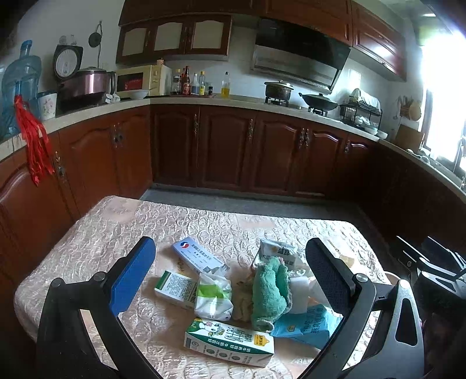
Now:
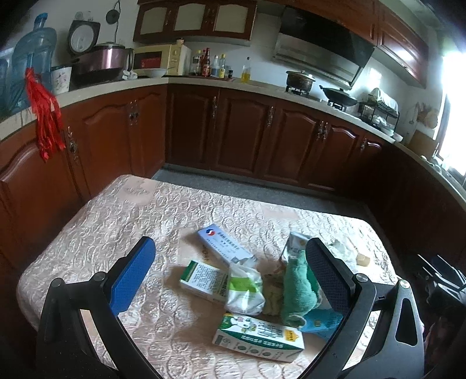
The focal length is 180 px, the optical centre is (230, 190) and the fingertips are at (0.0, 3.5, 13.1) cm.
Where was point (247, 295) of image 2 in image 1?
[214, 301]
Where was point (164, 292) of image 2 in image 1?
[142, 300]
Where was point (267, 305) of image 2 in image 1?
[237, 311]
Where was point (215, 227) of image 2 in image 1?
[190, 240]
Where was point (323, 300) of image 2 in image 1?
[294, 305]
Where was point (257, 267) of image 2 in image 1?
[230, 275]
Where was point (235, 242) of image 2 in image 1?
[207, 253]
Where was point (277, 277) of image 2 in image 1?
[248, 284]
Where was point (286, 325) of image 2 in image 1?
[256, 330]
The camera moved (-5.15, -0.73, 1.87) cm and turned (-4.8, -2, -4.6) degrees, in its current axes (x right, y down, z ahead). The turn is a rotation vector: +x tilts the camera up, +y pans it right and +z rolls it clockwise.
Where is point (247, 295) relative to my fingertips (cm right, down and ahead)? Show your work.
In image 1: (214, 301)
Lens distortion: too large to triangulate
Depth by eye ≈ 22.8 cm
Right of the camera ≈ 2.3 cm
Down from the camera ≈ 15.0 cm
Offset = (right, down, depth) − fingertips = (2.3, 15.0, 22.8) − (0.0, 3.5, 13.1) = (2.3, 11.5, 9.7) cm
Between the fingers? no
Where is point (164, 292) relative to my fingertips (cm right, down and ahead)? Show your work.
In image 1: (142, 300)
Lens distortion: too large to triangulate
Depth by eye ≈ 24.1 cm
Right of the camera ≈ -10.6 cm
Down from the camera ≈ 16.3 cm
Offset = (right, down, depth) − fingertips = (-10.6, 16.3, 24.1) − (0.0, 3.5, 13.1) = (-10.6, 12.8, 11.0) cm
Between the fingers? no
